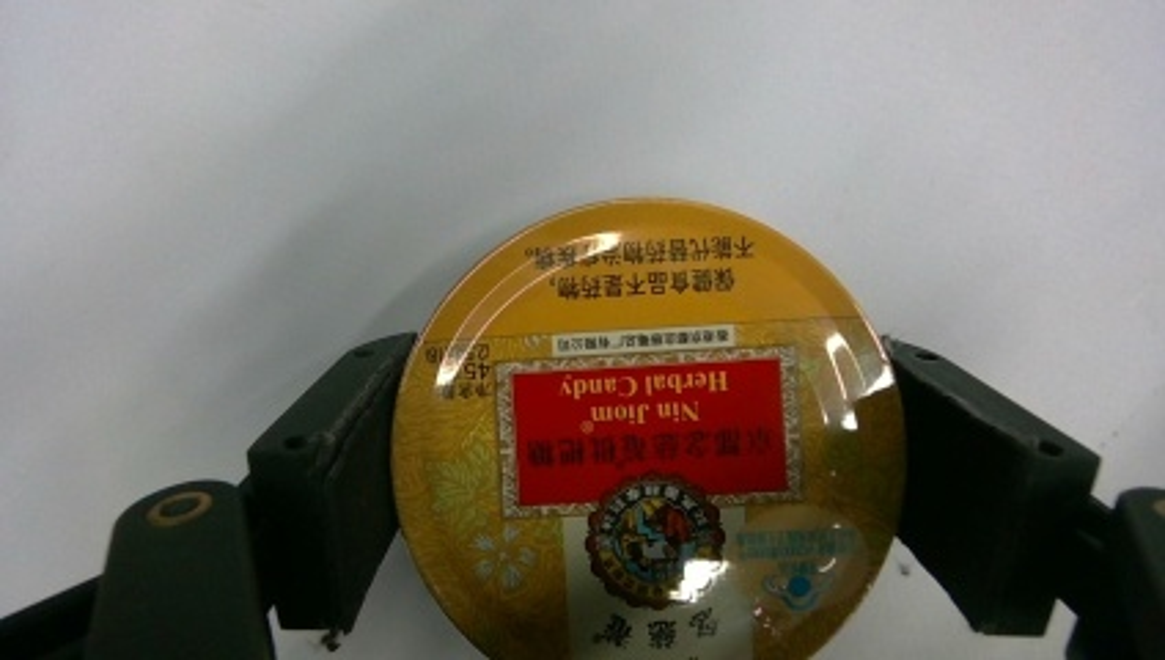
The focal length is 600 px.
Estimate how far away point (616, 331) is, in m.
0.079
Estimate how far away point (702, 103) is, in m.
0.106
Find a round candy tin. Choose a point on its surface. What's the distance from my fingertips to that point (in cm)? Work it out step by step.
Where the fingertips would meet: pixel (633, 370), depth ≈ 11.4 cm
Round candy tin: pixel (649, 455), depth ≈ 8.3 cm
Ahead = object depth - fingertip depth = 8.3 - 11.4 = -3.1 cm
Right of the fingertips ≈ 0.0 cm
Down from the fingertips ≈ 1.0 cm
Straight-line distance = sqrt(ahead^2 + right^2 + down^2) = sqrt((-3.1)^2 + 0.0^2 + 1.0^2) = 3.3 cm
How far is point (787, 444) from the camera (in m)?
0.071
